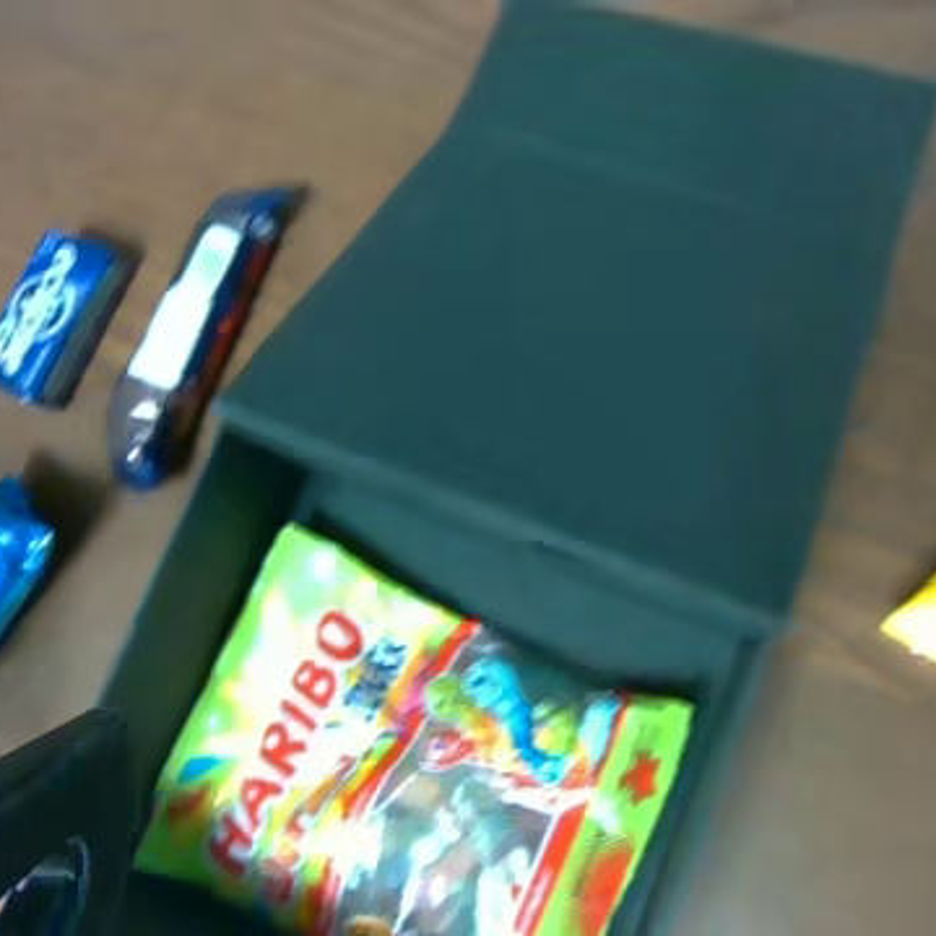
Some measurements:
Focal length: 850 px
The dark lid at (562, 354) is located 22.3cm from the end effector's fingertips.
